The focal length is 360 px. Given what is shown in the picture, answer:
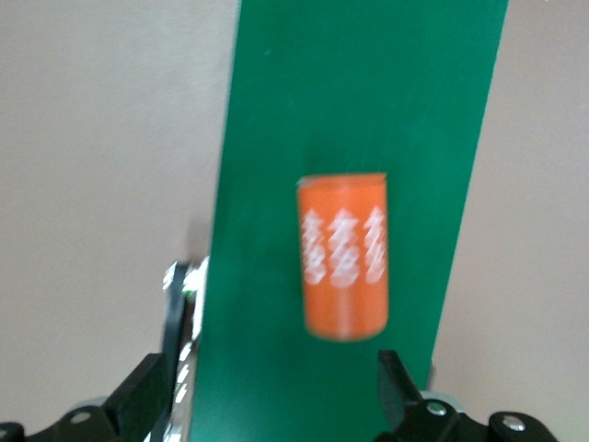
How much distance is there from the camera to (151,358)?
142 millimetres

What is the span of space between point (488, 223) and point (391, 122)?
0.157m

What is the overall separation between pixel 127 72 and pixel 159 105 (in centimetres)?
3.0

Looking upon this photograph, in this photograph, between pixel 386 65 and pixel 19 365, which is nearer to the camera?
pixel 386 65

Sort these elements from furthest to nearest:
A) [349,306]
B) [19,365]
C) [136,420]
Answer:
[19,365] > [349,306] > [136,420]

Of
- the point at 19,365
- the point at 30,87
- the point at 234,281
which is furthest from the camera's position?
the point at 19,365

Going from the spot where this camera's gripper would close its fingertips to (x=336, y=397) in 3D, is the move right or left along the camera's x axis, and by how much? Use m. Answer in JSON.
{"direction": "right", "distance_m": 0.035}

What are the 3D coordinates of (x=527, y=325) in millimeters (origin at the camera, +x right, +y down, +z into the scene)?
(209, 91, 320)

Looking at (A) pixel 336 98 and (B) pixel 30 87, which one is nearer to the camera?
(A) pixel 336 98

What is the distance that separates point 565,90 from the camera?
28.9cm

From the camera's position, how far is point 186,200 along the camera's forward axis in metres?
0.264

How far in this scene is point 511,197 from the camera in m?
0.298

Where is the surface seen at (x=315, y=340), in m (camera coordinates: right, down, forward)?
(0.011, 0.070, 0.218)

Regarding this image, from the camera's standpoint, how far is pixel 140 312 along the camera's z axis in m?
0.273

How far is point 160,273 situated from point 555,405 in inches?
15.01

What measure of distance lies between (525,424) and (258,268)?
142 millimetres

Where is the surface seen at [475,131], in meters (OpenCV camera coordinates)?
(0.104, -0.055, 0.207)

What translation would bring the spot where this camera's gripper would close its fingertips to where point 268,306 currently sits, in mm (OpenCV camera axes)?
(-7, -14, 46)

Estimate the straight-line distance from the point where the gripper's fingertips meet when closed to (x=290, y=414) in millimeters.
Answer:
86

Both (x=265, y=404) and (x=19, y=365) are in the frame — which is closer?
(x=265, y=404)

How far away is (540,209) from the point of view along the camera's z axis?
30.4 centimetres

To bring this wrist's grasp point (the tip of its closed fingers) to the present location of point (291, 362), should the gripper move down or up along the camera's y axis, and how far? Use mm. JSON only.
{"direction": "down", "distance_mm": 22}

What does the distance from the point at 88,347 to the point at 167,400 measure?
0.161 m

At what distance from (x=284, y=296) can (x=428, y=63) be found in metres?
0.155

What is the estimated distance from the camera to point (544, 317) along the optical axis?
0.321 m

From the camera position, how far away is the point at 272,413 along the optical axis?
0.736 feet

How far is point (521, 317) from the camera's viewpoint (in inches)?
12.51
